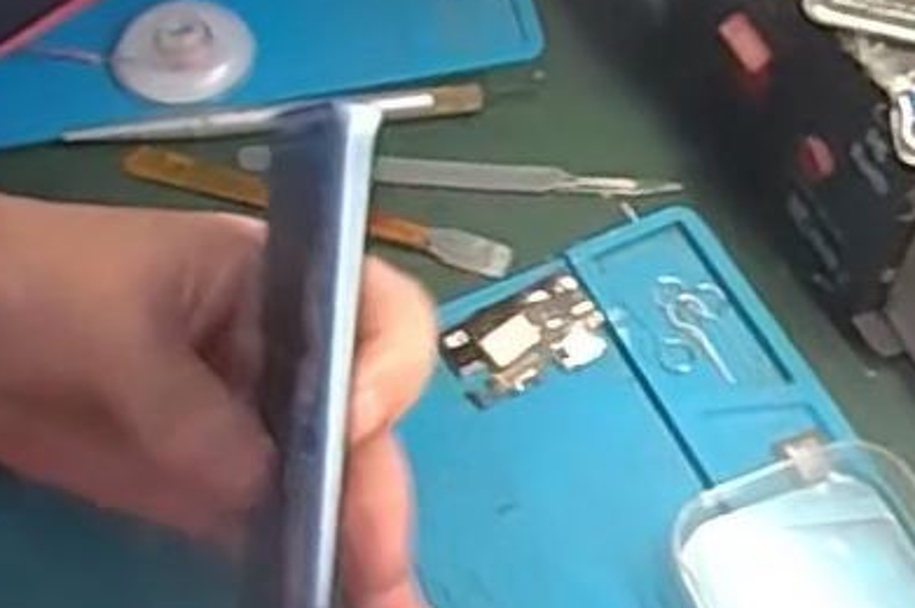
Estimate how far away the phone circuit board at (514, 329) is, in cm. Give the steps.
Edge pixels: (452, 378), (596, 303)
True size ≈ 4.5 cm
Apparent size = √((596 − 452)² + (378 − 303)²) = 162 px
Focal length ≈ 1390 px
Distance from the camera = focal length × true size / apparent size = 1390 × 4.5 / 162 = 38.6 cm
